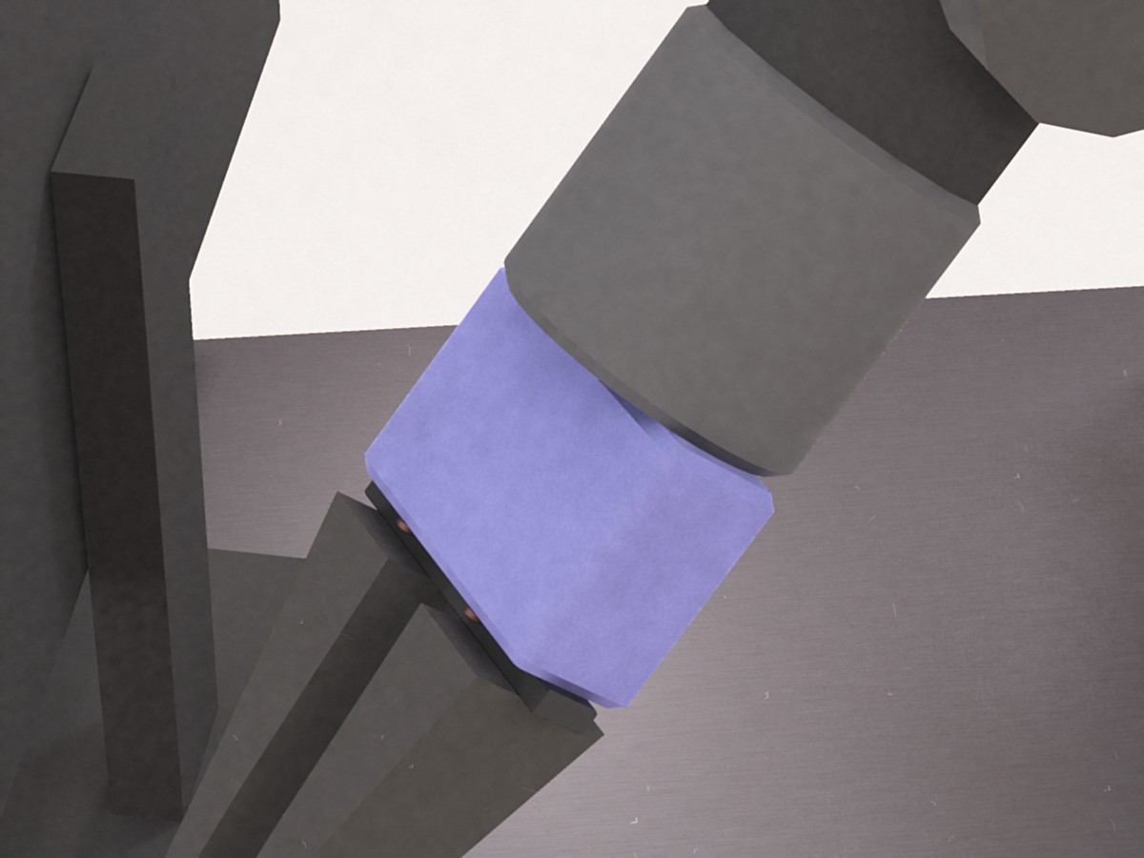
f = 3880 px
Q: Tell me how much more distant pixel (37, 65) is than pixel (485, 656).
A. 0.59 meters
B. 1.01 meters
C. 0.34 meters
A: C. 0.34 meters
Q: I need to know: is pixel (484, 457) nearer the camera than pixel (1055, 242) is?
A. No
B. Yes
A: B. Yes
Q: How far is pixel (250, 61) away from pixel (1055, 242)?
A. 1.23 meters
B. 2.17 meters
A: A. 1.23 meters
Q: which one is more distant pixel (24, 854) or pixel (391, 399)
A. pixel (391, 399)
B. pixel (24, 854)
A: A. pixel (391, 399)
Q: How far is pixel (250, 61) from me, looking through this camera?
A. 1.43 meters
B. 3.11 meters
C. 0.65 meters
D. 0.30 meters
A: A. 1.43 meters
